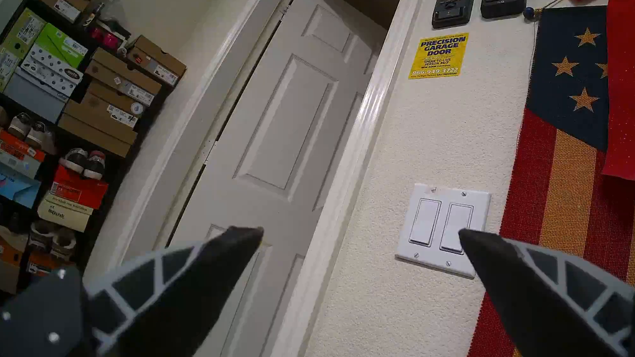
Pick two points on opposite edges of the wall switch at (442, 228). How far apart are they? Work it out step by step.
Physical size ~ 11.0 cm
Opposite edges: (434, 267), (452, 188)
Size in pixels = sqrt((452 - 434)**2 + (267 - 188)**2) = 81 px
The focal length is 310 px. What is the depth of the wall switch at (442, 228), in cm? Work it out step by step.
Distance = focal length * physical size / size in pixels = 310 * 11.0 / 81 = 42.1 cm
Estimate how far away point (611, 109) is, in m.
0.35
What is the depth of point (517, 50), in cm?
48.8
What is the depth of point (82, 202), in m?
1.04
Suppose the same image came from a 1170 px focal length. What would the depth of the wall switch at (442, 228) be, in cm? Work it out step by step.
Distance = focal length * physical size / size in pixels = 1170 * 11.0 / 81 = 158.9 cm
